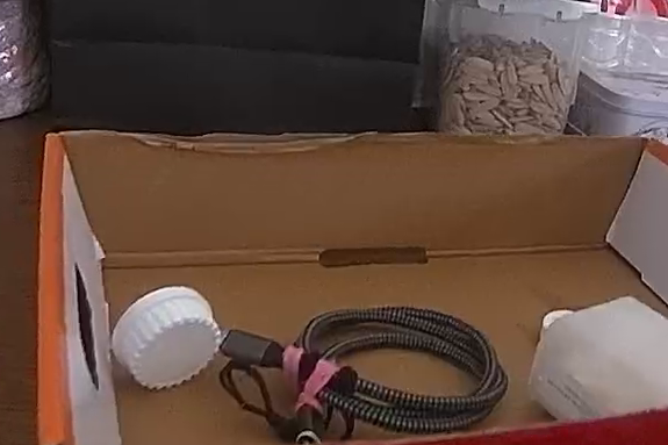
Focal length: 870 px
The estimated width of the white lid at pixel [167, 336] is 0.040 meters.
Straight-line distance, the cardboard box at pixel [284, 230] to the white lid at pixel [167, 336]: 0.130 meters.
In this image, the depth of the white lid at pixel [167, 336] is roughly 0.320 meters.
